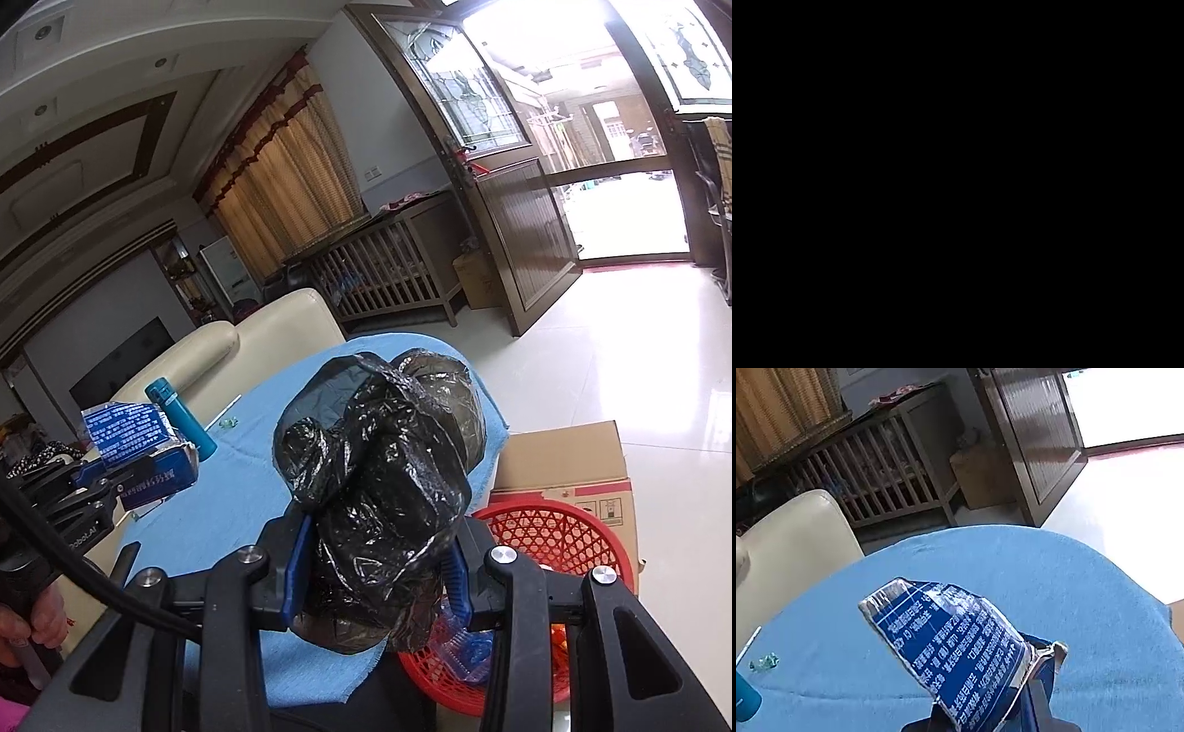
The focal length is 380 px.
please estimate depth for the blue cloth at [863, 665]
Answer in a sentence.
Answer:
The blue cloth at [863, 665] sits about 1.7 ft away.
How far away from the viewer does the flattened blue printed carton at [955, 652] sit? Tell me briefly.
Answer:
Roughly 0.3 ft from the viewpoint.
Quick one: the spot at [985, 646] nearer the lens than the spot at [1006, 489]?
Answer:
Yes
What distance is there between the blue cloth at [863, 665] and the flattened blue printed carton at [955, 652]? Tell me briefly.
Answer:
About 1.5 ft apart.
What's the distance to the spot at [1061, 457] from the camera position? Answer in a sentence.
Answer:
It's about 6.9 ft away.
Report the depth value at the spot at [955, 476]. Tell me briefly.
Answer:
Estimated at 7.5 ft.
Could you estimate how far the spot at [1128, 407] is from the camera? Tell me briefly.
Answer:
Approximately 7.8 ft.
Tell me how far into the scene the spot at [1013, 410] sits, measured from the camera. Tell me briefly.
Answer:
About 5.5 ft from the camera.
